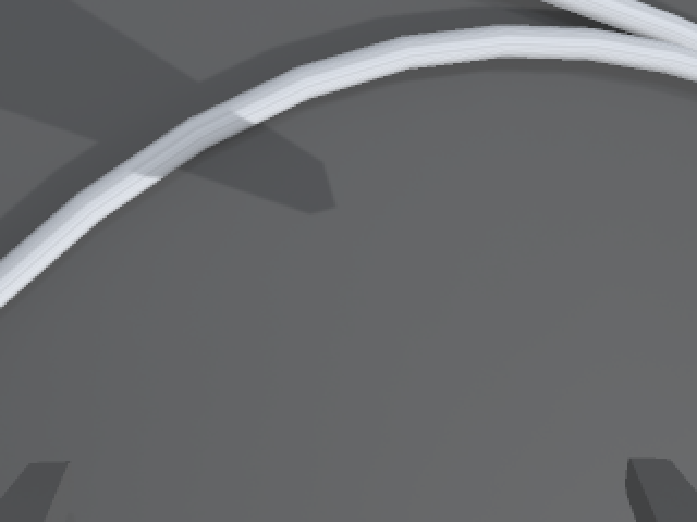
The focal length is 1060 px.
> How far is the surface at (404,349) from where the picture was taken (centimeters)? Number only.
21.7
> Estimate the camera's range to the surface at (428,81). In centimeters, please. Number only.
21.3
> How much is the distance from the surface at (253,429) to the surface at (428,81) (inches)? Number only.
3.1
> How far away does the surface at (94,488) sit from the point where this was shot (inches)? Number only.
8.1
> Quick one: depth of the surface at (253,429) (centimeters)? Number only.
21.1
